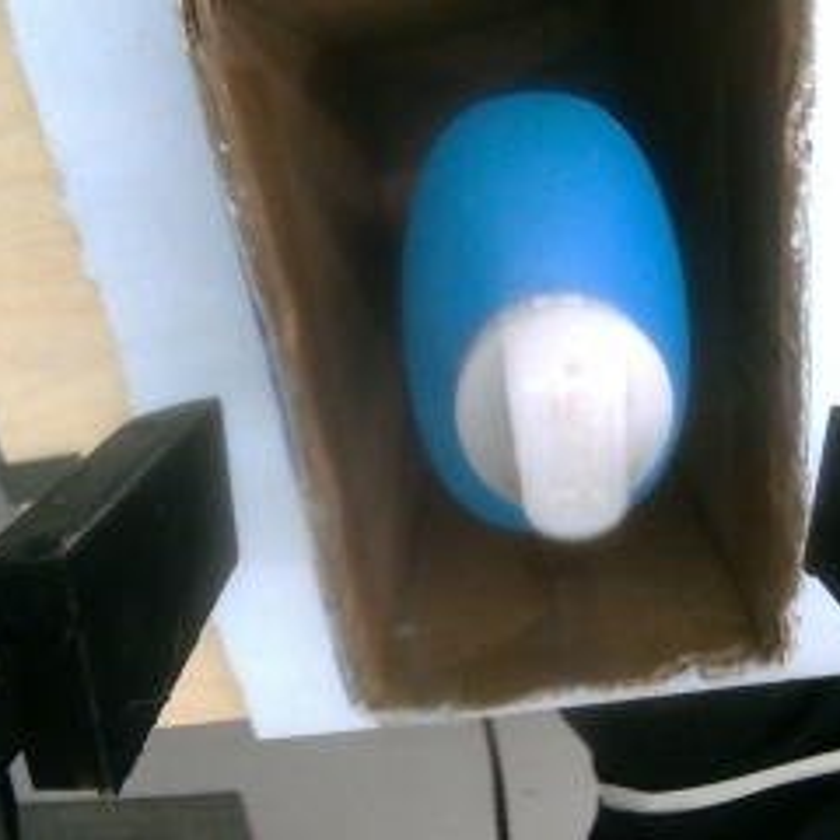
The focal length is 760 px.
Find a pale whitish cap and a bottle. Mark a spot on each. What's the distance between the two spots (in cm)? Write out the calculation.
Pale whitish cap: at (565, 400), depth ≈ 10.5 cm
Bottle: at (544, 285), depth ≈ 11.5 cm
Offset across the image ≈ 1.8 cm
Depth offset = 11.5 − 10.5 = 1.0 cm
Straight-line distance = √(offset across the image² + depth offset²) = √(1.8² + 1.0²) = 2.1 cm
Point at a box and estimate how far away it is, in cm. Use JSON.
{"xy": [488, 617], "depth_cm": 19.2}
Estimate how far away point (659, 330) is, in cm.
12.0
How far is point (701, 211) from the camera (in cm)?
17.4
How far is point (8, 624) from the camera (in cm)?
6.8
